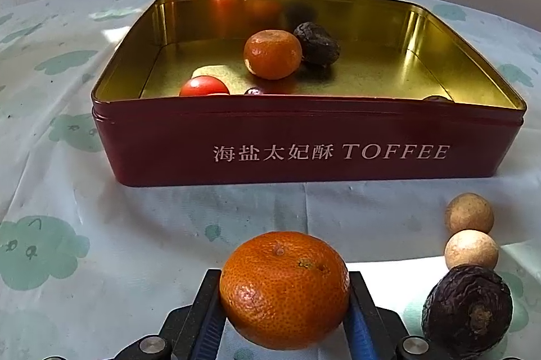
If objects were handed over in order from the top of the image to the bottom, which of the dark wrinkled fruit near column 466, row 317 or the glossy red tomato near column 203, row 83 would be handed over last? Answer: the dark wrinkled fruit
Suppose a half-photo thumbnail must include the dark wrinkled fruit near column 466, row 317. Which half, left or right, should it show? Answer: right
If the robot must leave behind whichever item appears nearer the top of the photo, which of the glossy red tomato near column 203, row 83 or the dimpled mandarin near column 285, row 284 does it take? Answer: the dimpled mandarin
Switching this landscape shot to portrait by rotating it 90 degrees to the right, is the dark wrinkled fruit near column 466, row 317 below or above the glossy red tomato near column 203, row 83? Answer: below
If motion from the glossy red tomato near column 203, row 83's position to the dimpled mandarin near column 285, row 284's position continued one more equal step, would it end up to the left or right of the dimpled mandarin near column 285, row 284? Answer: right
